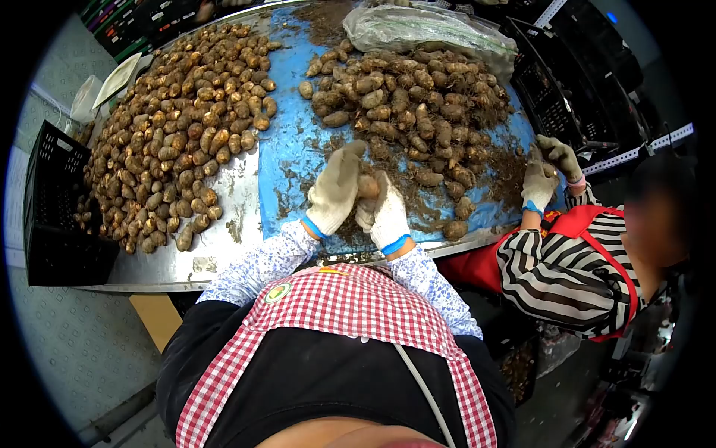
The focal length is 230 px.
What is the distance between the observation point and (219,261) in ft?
1.60

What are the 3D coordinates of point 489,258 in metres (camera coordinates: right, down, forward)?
(0.389, 0.106, 0.575)

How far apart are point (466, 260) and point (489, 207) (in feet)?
0.67

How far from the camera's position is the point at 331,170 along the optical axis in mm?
347

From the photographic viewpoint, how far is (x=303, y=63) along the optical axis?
1.932 feet

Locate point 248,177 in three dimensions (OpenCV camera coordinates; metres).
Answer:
(-0.268, -0.114, 0.529)

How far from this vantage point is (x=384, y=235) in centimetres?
37.0

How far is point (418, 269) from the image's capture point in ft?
1.17

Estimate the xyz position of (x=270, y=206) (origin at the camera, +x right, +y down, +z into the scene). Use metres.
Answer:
(-0.200, -0.038, 0.522)

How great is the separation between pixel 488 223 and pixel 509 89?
599 mm

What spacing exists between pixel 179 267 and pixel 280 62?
0.68 m

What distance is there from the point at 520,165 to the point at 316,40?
2.633ft

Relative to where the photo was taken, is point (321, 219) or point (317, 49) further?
point (317, 49)

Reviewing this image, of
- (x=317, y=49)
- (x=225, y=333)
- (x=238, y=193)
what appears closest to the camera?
(x=225, y=333)

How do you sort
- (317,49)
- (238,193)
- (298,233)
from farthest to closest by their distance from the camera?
(317,49), (238,193), (298,233)

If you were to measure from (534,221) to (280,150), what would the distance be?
0.63m

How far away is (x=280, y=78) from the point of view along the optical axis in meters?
0.57

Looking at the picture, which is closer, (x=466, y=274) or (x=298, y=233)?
(x=298, y=233)

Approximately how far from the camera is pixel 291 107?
0.56 metres

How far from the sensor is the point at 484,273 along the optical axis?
0.59 m

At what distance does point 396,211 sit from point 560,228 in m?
0.41

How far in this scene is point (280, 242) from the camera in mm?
360
